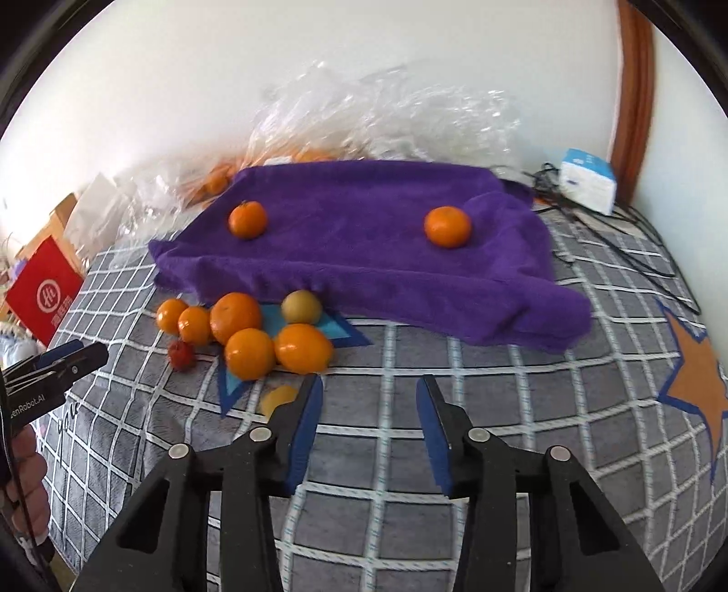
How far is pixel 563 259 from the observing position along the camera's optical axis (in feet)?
0.700

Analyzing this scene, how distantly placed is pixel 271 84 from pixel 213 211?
28.3 cm

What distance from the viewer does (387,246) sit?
0.243 m

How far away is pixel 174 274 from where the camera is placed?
213 mm

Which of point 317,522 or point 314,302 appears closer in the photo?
point 317,522

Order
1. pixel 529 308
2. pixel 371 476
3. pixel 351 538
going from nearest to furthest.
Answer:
pixel 351 538 → pixel 371 476 → pixel 529 308

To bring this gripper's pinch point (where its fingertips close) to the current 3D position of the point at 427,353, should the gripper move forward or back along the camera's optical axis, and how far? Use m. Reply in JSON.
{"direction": "forward", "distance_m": 0.047}

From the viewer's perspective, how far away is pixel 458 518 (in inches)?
4.25

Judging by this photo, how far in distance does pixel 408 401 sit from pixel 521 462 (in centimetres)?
9.5

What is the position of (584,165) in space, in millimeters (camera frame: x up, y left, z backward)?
(203, -302, -267)

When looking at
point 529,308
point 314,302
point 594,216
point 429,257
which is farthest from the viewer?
point 594,216

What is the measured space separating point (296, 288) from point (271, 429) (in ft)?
0.432

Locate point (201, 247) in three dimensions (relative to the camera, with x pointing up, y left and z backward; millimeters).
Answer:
(67, 180, -256)

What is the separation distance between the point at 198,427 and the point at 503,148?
0.480 meters

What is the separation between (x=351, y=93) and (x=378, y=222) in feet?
0.836

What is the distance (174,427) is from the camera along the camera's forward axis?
0.481ft

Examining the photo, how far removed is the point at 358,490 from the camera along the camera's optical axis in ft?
0.408

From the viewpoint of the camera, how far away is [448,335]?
0.183m

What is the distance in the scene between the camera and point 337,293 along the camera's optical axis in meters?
0.191

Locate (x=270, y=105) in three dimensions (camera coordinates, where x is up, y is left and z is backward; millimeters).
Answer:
(327, 158, -341)

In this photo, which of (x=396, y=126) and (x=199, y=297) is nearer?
(x=199, y=297)

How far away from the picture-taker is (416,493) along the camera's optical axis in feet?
0.396

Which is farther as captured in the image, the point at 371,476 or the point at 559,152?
the point at 559,152

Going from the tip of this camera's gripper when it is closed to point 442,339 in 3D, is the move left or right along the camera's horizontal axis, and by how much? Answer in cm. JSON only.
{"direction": "right", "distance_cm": 4.7}

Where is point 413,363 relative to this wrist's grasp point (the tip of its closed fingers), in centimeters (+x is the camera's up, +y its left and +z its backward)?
(0.3, -2.6, -4.3)

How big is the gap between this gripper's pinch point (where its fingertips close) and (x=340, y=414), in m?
0.040

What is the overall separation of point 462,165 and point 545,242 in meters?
0.145
